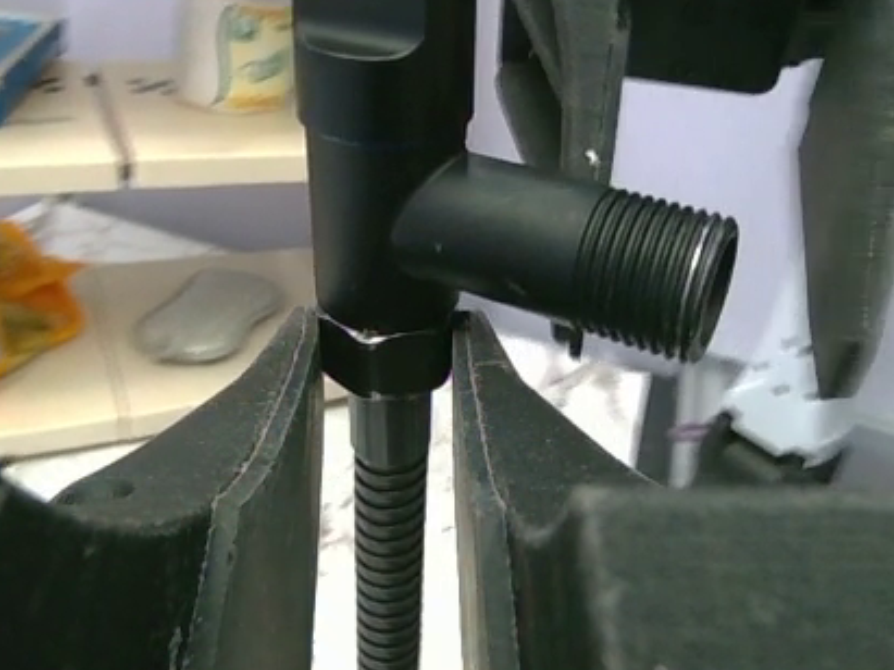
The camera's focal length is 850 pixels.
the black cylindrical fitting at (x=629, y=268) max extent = 4.6 cm
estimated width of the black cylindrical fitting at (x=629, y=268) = 1.9 cm
